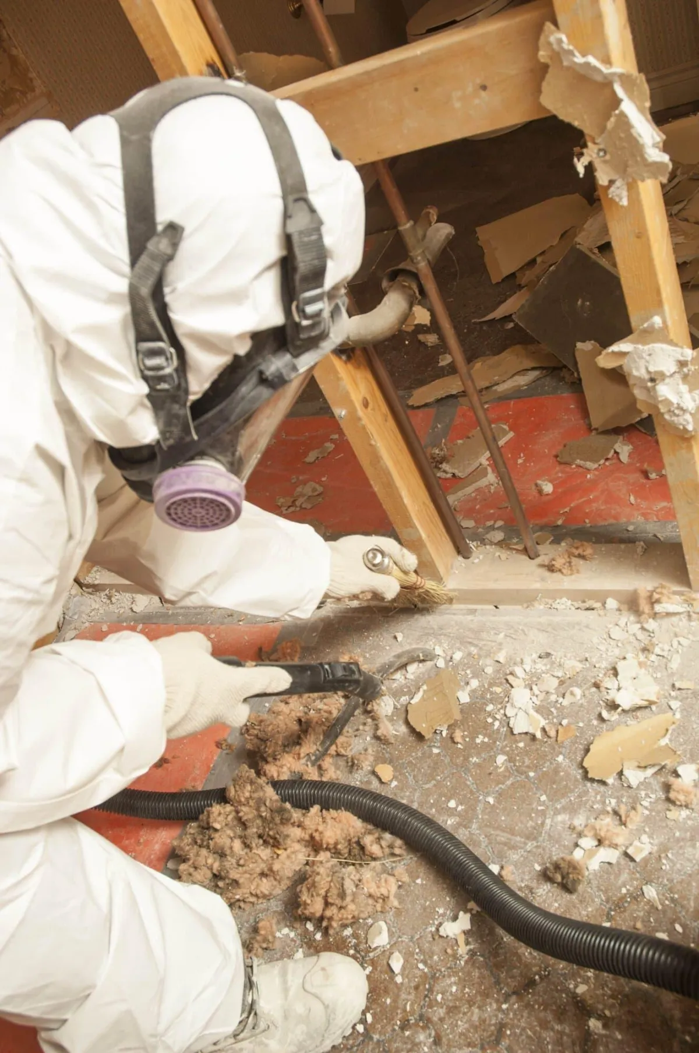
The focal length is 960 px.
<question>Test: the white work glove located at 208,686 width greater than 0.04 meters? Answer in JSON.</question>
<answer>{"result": true}</answer>
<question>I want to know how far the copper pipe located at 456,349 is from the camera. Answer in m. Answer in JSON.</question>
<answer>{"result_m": 1.24}</answer>
